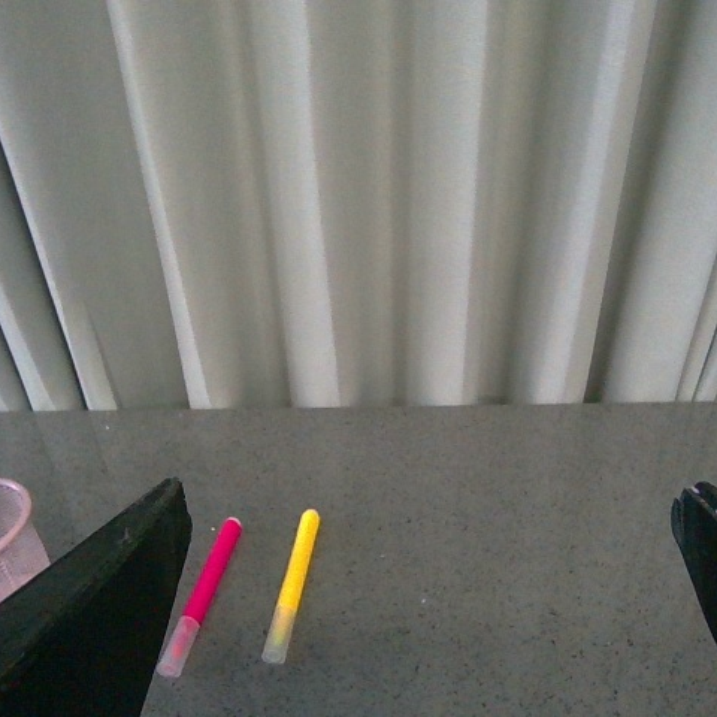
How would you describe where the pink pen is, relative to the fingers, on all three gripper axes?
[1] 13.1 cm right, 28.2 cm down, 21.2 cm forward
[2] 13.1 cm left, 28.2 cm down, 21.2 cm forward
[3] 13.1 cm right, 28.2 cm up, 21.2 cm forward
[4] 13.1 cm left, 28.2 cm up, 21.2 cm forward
[2]
